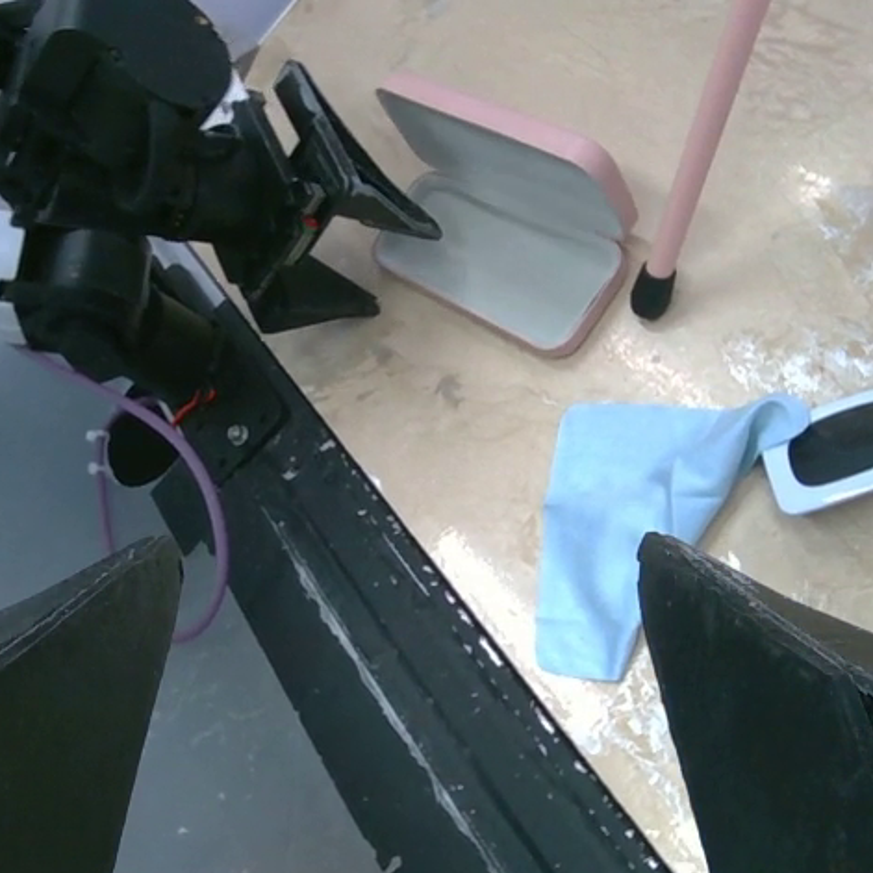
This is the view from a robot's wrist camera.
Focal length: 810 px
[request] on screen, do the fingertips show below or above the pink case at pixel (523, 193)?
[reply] Below.
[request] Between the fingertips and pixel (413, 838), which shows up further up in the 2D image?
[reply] The fingertips.
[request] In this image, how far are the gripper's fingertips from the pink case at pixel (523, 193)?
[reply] 341 millimetres.
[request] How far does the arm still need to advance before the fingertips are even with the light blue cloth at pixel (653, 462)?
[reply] 180 millimetres.
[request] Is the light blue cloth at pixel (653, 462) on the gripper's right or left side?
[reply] Right.
